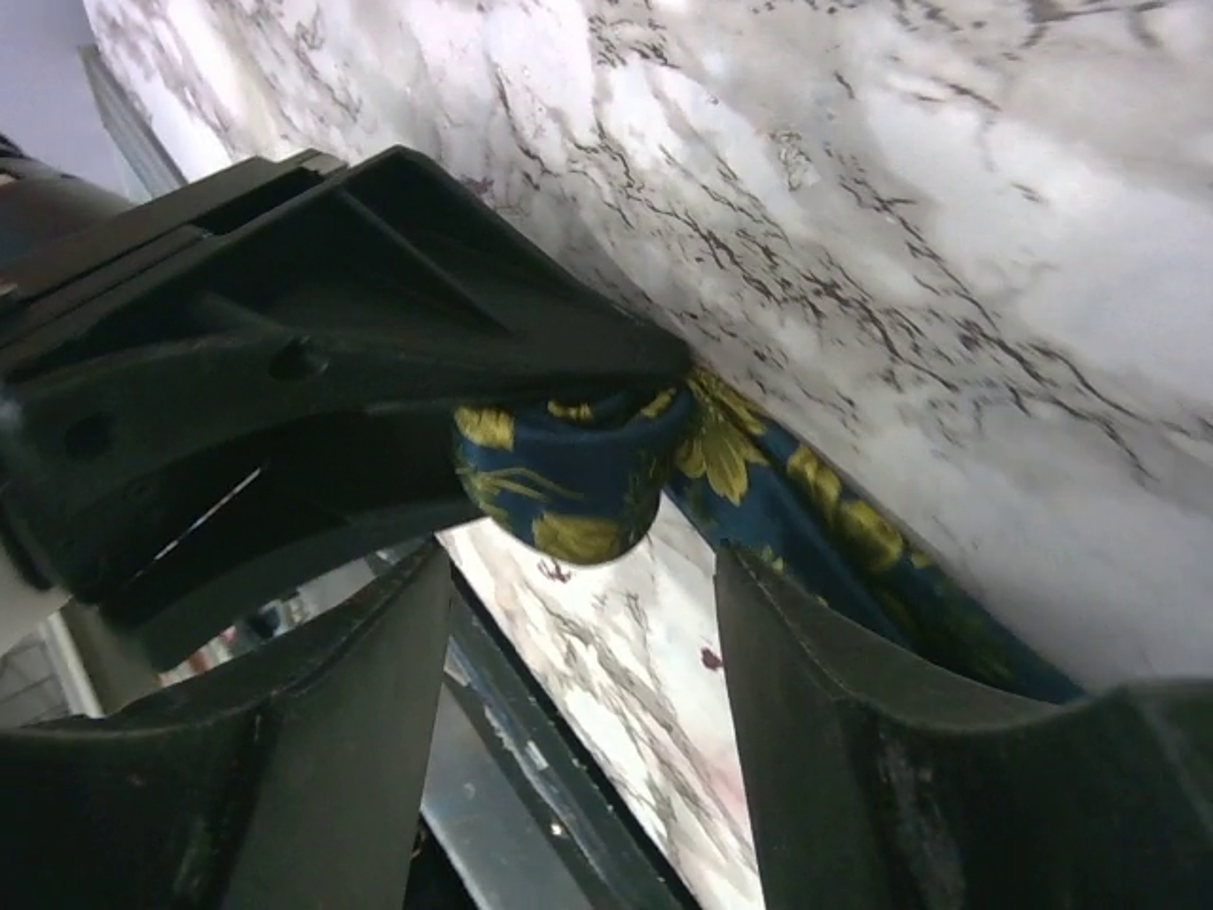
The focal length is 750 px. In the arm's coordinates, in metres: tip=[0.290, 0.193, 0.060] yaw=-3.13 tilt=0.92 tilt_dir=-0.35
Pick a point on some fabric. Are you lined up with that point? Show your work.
Fabric: pixel (575, 474)
Spot straight below the gripper: (717, 483)
Gap right in the picture ≈ -0.010 m
Gap up in the picture ≈ 0.011 m
Picture right, in the arm's axes = (cos(yaw), sin(yaw)) = (cos(-3.13), sin(-3.13)) = (-1.000, -0.012)
Picture up, in the arm's axes = (-sin(yaw), cos(yaw)) = (0.012, -1.000)
Move = gap right × picture right + gap up × picture up = -0.010 × (-1.000, -0.012) + 0.011 × (0.012, -1.000) = (0.010, -0.011) m
New position = tip + move = (0.290, 0.193) + (0.010, -0.011) = (0.300, 0.182) m
Distance to move = √(0.010² + (-0.011)²) = 0.015 m
Lined up (within 0.02 m)? 0.015 < 0.02, so yes
